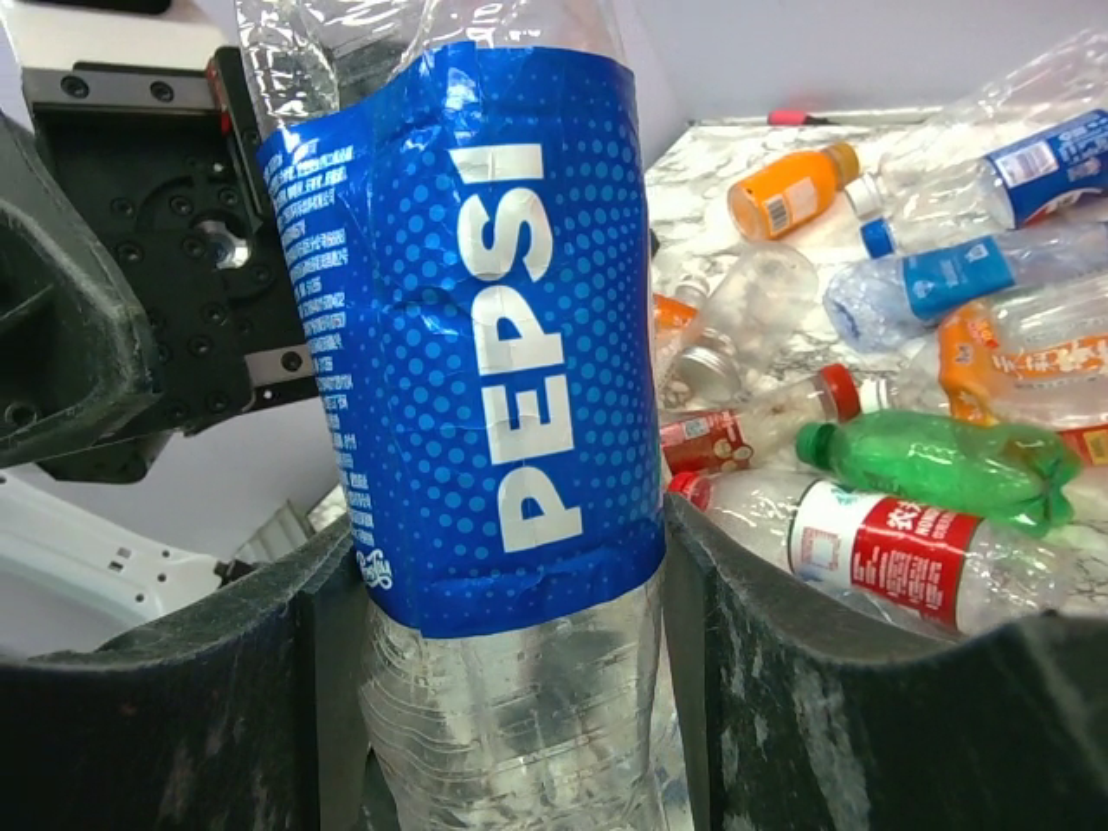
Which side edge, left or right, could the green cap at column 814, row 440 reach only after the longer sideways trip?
left
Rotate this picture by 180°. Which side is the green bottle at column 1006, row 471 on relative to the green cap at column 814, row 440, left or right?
left
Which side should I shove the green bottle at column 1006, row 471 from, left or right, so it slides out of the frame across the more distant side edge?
right
